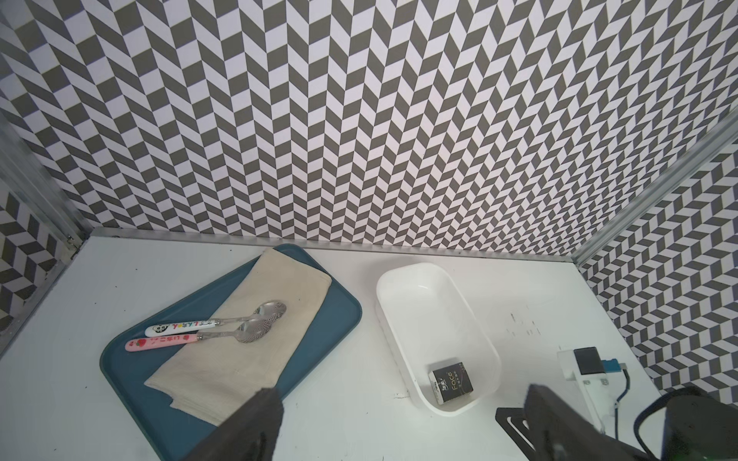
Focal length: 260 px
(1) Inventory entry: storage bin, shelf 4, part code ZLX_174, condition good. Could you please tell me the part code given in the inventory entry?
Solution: ZLX_174
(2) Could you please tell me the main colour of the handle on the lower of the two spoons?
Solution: The handle of the lower spoon is mainly pinkish red.
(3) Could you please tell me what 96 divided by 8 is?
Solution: It is 12.
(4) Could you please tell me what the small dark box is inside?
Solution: The small dark box is inside the white container with rounded corners.
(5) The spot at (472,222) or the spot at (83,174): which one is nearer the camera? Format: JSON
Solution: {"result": "spot at (83,174)"}
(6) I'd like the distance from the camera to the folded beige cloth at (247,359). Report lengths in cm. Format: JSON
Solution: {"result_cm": 39.3}
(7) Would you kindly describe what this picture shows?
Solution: A white table holds a blue tray with a beige cloth and two spoons, next to a white container with a small dark box inside, in front of walls with a black-and-white geometric pattern.
